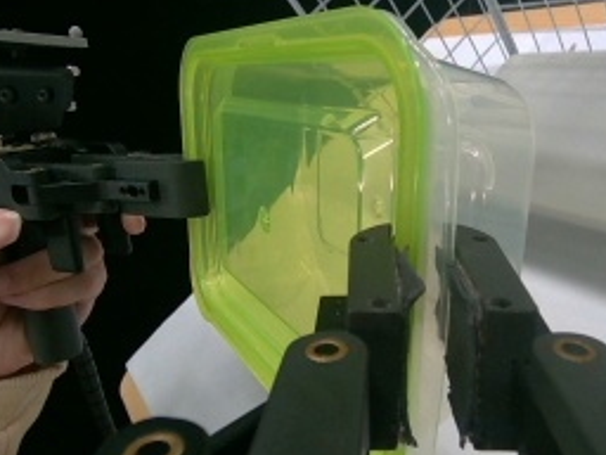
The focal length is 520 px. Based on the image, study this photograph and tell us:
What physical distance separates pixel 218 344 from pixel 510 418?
0.422 meters

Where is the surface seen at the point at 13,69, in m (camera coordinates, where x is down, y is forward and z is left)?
(-0.072, 0.257, 0.131)

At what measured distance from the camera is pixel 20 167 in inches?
9.40

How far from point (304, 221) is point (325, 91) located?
0.048 metres

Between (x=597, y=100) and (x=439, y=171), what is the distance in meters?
0.327

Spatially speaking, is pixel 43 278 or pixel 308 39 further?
pixel 43 278

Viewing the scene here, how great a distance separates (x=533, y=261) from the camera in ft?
1.022

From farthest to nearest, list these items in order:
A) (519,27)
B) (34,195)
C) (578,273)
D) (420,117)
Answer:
(519,27) → (578,273) → (34,195) → (420,117)

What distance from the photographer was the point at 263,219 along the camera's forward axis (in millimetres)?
211

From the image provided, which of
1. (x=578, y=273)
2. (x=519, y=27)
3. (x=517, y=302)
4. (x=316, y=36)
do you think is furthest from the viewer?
(x=519, y=27)

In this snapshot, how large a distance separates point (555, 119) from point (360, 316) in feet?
1.168

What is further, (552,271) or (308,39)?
(552,271)

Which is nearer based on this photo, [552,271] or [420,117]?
[420,117]

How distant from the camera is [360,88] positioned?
0.529 ft

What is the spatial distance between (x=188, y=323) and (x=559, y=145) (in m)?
0.378

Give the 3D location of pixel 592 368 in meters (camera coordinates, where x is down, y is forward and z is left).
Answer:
(0.017, 0.058, -0.036)

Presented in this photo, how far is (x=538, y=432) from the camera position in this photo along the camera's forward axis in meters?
0.063

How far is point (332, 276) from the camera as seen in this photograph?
187 millimetres

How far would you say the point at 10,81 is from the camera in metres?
0.256

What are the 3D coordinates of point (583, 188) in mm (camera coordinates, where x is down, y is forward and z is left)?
(-26, 311, -181)

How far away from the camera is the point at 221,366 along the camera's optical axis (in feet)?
1.476

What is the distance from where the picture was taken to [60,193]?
22.8cm

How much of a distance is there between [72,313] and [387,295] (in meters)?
0.254
